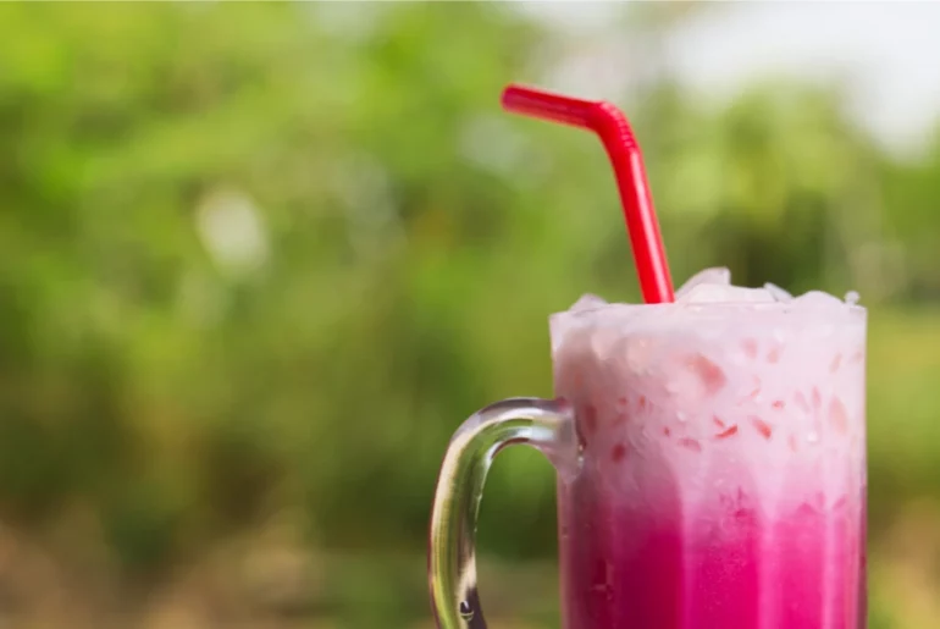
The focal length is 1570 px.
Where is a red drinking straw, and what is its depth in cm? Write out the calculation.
Location: (624, 176)
Endpoints: (531, 88), (673, 298)
Apparent span = sqrt((673 - 531)^2 + (298 - 88)^2) = 254 px
Actual span ≈ 6.3 cm
Depth = focal length * actual span / apparent span = 1570 * 6.3 / 254 = 38.9 cm
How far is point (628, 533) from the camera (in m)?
0.36
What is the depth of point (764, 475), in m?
0.35
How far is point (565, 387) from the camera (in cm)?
37.1
